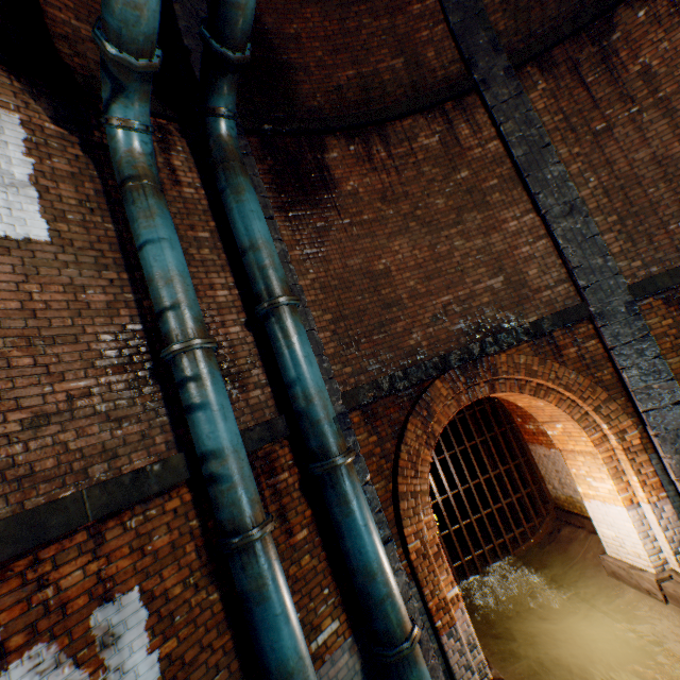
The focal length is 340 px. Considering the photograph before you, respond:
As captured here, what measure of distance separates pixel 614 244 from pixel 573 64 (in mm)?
3543

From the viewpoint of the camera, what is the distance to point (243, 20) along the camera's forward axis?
3.96m

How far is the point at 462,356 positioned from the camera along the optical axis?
594 centimetres

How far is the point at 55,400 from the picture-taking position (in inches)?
120

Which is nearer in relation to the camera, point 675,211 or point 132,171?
point 132,171

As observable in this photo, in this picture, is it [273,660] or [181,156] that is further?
[181,156]

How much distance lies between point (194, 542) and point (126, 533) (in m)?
0.66

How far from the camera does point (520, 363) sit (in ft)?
19.6

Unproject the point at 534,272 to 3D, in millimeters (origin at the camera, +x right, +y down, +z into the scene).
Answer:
(3638, -1259, 6344)

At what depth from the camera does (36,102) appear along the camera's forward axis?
3945 mm

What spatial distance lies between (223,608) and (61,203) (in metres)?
4.62

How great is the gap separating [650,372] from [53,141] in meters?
9.15

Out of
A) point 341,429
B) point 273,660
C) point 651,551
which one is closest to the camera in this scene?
point 273,660

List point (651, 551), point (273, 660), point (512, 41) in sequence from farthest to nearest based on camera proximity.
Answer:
1. point (512, 41)
2. point (651, 551)
3. point (273, 660)

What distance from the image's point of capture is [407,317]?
602cm

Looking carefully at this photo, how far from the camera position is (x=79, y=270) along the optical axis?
3.61 m

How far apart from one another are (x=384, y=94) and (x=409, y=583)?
862 centimetres

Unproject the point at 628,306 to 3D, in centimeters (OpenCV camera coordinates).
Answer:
(496, -58, 585)

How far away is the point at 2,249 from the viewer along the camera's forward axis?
317cm

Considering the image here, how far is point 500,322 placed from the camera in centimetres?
623

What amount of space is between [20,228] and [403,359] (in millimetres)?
5075

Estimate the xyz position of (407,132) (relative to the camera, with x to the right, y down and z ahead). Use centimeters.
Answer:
(136, -418, 684)
